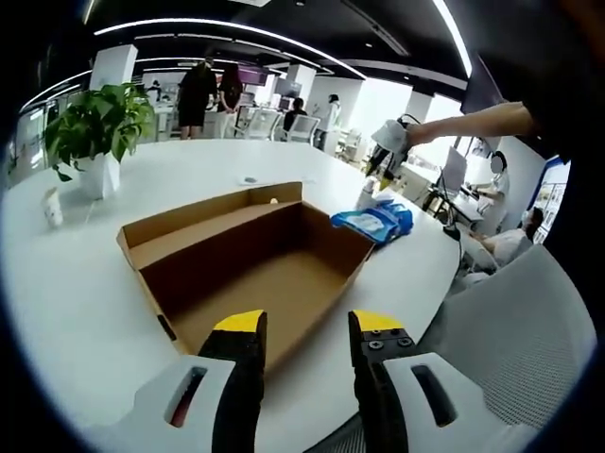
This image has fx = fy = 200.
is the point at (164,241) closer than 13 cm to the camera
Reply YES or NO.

NO

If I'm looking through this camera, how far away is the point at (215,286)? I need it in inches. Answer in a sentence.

The point at (215,286) is at a depth of 10.1 in.

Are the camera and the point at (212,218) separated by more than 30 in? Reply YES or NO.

NO

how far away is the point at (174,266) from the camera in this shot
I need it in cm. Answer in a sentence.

Seen from the camera, the point at (174,266) lies at a depth of 19.3 cm.

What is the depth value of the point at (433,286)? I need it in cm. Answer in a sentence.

The distance between the lens and the point at (433,286) is 38.8 cm.

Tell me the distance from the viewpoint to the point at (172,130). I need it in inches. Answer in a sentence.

The point at (172,130) has a depth from the camera of 87.9 in.

